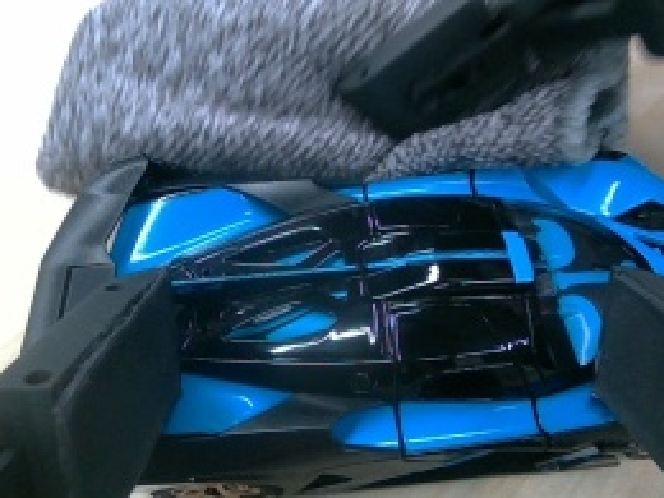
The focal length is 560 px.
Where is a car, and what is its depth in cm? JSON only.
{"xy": [392, 302], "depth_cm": 9.8}
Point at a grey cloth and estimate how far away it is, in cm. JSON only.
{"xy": [213, 52], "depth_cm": 12.6}
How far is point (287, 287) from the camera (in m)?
0.109
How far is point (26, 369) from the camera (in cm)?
6.1
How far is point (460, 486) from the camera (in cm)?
11.6
